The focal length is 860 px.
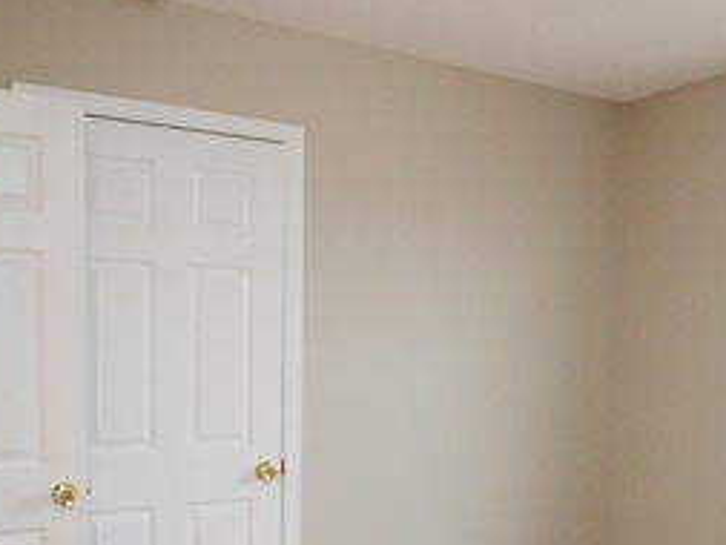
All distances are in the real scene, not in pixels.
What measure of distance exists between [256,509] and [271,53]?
1587 mm

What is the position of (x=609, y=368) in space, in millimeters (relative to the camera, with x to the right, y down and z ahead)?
(1146, 446, 3838)

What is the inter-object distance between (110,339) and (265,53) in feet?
3.66

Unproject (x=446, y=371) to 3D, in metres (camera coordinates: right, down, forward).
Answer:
(0.34, 0.41, 3.42)

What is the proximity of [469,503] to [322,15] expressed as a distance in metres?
1.92

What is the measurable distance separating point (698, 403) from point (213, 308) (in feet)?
6.40

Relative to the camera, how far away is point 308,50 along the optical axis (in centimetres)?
322

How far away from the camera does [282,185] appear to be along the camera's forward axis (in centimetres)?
314

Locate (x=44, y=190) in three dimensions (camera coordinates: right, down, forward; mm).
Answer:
(-886, -211, 2619)

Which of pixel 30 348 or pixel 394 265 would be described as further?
pixel 394 265

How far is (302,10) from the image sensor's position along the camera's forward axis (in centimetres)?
304

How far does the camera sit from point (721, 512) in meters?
3.20

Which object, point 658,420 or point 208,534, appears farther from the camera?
point 658,420

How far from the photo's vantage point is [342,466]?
3.18 meters

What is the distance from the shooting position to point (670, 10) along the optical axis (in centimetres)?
281

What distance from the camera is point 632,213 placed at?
382 centimetres

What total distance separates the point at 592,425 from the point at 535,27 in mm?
1750

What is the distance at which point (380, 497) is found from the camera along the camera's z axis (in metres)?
3.25

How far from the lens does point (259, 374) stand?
10.0 feet

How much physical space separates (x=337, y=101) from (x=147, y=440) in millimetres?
1372

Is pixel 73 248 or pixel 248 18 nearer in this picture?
pixel 73 248
